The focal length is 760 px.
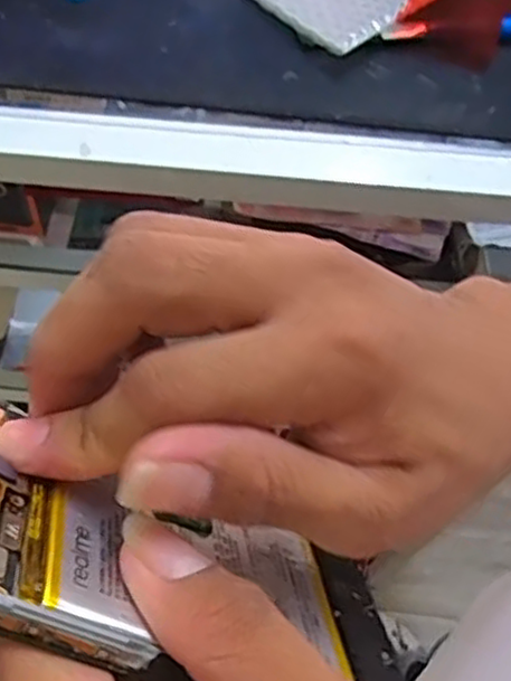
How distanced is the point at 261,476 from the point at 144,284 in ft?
0.165

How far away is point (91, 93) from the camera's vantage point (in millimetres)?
446

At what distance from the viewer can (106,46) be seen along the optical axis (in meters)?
0.464

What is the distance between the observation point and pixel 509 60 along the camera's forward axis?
1.576 ft

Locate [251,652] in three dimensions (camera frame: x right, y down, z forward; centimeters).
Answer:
(-0.1, 6.3, 15.0)

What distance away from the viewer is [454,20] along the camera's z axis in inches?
19.10

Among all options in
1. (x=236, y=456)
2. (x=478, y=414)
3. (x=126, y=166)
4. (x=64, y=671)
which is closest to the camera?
(x=64, y=671)

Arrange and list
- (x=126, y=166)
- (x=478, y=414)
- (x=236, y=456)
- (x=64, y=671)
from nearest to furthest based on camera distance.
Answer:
1. (x=64, y=671)
2. (x=236, y=456)
3. (x=478, y=414)
4. (x=126, y=166)

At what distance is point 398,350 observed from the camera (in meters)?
0.182

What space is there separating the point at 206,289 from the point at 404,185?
0.289 meters

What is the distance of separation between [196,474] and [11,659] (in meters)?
0.054

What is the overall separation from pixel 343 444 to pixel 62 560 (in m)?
0.072

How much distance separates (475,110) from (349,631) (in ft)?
1.138

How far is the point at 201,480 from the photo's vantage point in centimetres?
16.5

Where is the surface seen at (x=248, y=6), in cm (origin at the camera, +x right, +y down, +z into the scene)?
(-0.6, -20.5, 48.8)

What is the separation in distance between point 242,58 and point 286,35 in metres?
0.034

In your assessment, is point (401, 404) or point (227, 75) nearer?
point (401, 404)

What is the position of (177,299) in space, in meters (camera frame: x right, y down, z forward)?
(-0.018, -0.009, 0.171)

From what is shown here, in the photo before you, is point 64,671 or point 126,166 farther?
point 126,166

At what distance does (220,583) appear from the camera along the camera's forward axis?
0.161 meters

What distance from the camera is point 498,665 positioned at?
0.347 m

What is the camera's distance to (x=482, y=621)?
1.351 feet
